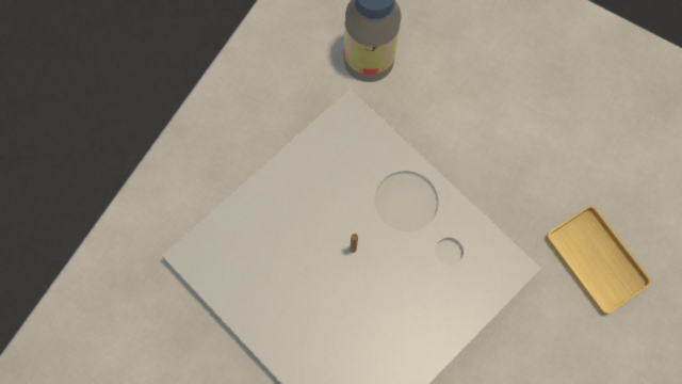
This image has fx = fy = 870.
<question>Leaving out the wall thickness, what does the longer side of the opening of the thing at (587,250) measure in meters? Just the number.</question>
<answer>0.073</answer>
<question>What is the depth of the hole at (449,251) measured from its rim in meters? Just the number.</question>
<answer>0.007</answer>
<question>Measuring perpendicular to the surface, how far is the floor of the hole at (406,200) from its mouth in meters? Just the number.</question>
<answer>0.006</answer>
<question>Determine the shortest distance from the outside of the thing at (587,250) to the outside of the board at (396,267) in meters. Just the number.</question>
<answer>0.021</answer>
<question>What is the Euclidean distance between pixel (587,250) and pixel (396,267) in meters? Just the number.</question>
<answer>0.154</answer>
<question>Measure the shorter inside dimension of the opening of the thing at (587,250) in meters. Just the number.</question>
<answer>0.043</answer>
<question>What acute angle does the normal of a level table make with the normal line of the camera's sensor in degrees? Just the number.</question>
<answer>18</answer>
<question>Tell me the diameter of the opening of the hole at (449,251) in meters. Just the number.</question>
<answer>0.022</answer>
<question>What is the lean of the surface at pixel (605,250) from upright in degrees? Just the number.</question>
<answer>90</answer>
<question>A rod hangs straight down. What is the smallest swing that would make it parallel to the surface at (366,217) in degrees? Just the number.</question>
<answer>90</answer>
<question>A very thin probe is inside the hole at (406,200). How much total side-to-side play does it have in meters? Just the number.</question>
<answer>0.050</answer>
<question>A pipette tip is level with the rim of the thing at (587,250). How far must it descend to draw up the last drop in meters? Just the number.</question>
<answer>0.008</answer>
